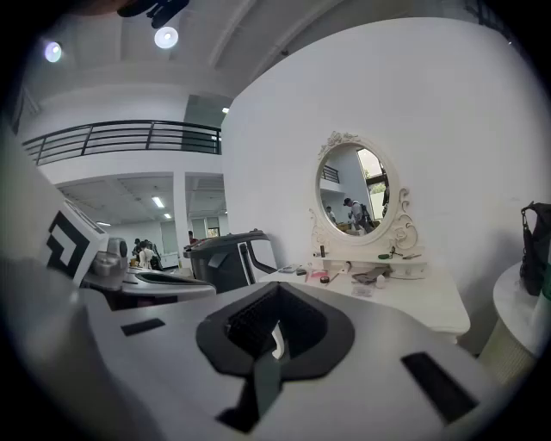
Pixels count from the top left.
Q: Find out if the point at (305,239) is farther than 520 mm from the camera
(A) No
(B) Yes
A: B
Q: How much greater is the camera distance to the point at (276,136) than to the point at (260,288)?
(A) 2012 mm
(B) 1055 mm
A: B
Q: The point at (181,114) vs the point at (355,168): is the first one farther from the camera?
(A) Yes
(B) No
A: A
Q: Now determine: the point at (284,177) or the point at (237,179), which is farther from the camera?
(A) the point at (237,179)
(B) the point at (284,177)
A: A
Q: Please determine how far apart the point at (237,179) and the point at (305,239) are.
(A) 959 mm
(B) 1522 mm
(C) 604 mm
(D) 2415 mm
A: B
